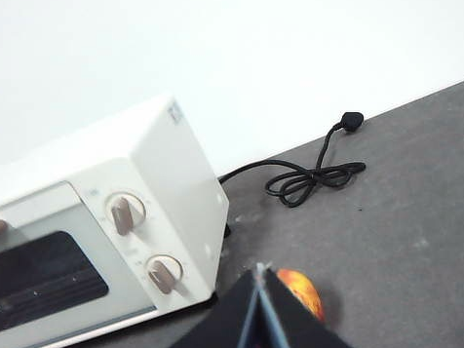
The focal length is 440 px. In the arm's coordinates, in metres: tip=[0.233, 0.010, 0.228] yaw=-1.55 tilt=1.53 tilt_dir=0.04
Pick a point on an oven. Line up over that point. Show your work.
Oven: pixel (78, 236)
Going straight down, the gripper lands: below the picture
Error right in the picture ≈ -0.210 m
Error up in the picture ≈ 0.261 m
Picture right, in the arm's axes = (cos(yaw), sin(yaw)) = (cos(-1.55), sin(-1.55)) = (0.021, -1.000)
Picture up, in the arm's axes = (-sin(yaw), cos(yaw)) = (1.000, 0.021)
Move = error right · picture right + error up · picture up = -0.210 · (0.021, -1.000) + 0.261 · (1.000, 0.021) = (0.257, 0.215) m
Goal = tip + move = (0.233, 0.010) + (0.257, 0.215) = (0.490, 0.225) m
Length of the move = √(0.257² + 0.215²) = 0.335 m
Lined up already (within 0.02 m)? 0.335 ≥ 0.02, so no
